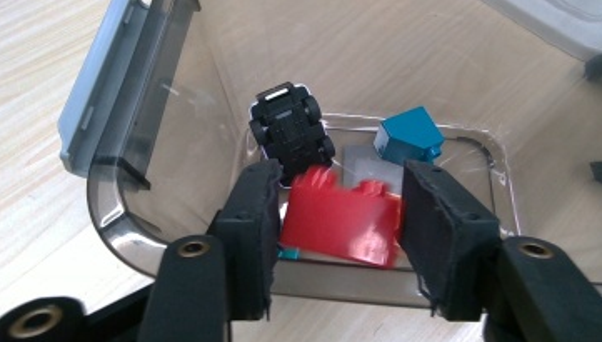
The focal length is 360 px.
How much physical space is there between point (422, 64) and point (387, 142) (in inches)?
4.19

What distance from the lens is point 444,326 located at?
0.709ft

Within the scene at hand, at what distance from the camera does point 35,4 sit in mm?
324

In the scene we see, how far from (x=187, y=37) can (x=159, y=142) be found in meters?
0.054

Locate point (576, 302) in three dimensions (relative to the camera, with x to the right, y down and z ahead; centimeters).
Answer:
(4.2, 2.0, 5.4)

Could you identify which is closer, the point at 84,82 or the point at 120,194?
the point at 120,194

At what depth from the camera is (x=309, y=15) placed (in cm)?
32.1

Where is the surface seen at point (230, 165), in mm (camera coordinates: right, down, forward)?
(-47, -3, 245)

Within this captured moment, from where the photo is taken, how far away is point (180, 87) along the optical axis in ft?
0.526

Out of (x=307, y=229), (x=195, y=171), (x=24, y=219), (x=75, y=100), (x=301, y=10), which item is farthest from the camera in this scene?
(x=301, y=10)

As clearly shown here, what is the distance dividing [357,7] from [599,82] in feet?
0.710

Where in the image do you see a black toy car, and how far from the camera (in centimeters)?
[290, 129], 22.2 centimeters

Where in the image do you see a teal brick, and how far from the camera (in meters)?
[409, 139], 0.229 meters

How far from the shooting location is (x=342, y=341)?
0.697ft

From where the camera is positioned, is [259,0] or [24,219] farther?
[259,0]

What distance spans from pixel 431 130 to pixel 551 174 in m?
0.110

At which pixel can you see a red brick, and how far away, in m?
(341, 217), 0.097 m

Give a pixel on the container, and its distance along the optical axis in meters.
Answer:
(164, 97), 0.146 meters

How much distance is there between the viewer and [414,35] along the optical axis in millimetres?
313

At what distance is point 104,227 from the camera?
108 mm

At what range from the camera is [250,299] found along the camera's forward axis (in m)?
0.077
